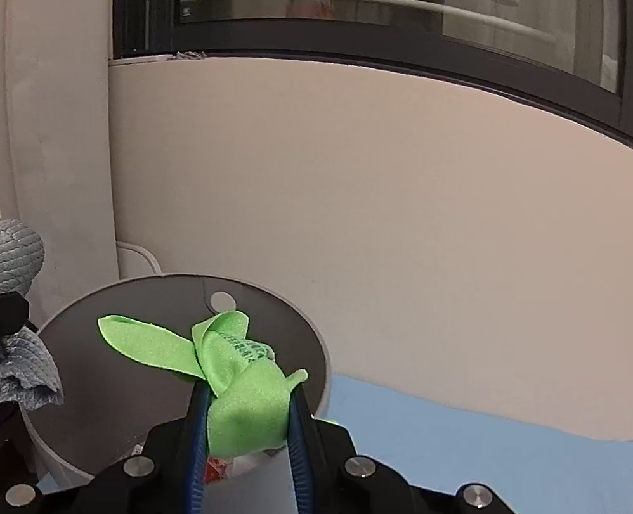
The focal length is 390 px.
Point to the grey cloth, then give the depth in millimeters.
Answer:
(7, 263), 121 millimeters

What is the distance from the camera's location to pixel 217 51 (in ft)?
1.838

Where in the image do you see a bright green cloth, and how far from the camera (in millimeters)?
(242,390), 104 millimeters

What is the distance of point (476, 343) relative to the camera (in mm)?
567

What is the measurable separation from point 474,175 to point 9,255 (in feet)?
1.654

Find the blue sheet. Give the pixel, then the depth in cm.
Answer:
(534, 472), 48.4 cm

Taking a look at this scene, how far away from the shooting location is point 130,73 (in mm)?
536

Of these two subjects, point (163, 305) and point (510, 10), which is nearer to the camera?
point (163, 305)

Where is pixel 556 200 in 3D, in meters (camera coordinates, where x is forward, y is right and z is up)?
(0.462, 0.334, 0.084)

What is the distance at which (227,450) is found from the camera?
0.104m

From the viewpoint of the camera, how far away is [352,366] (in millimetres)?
644

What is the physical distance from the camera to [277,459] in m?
0.183

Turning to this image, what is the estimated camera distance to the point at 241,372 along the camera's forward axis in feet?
0.359

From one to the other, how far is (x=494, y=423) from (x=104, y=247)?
27.30 inches

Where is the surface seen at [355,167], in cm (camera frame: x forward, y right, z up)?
(52.1, 5.5, 12.2)

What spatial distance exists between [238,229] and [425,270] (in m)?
0.289

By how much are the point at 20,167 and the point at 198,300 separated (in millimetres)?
333

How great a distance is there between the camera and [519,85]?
47.5cm

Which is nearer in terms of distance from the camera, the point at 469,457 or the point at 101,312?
the point at 101,312

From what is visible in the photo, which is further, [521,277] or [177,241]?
[177,241]
